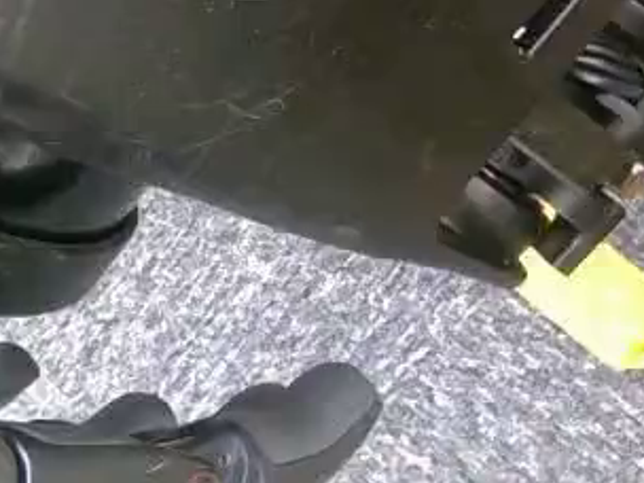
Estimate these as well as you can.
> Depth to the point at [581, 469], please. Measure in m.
Depth: 0.457 m.
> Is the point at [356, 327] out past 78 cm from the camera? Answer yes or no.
No.
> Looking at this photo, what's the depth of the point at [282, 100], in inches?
Depth: 5.0 in.
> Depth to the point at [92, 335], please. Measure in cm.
49.6 cm.
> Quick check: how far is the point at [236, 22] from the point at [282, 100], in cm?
My estimate is 1.6 cm.
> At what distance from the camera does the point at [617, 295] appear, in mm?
Maybe 445 mm.
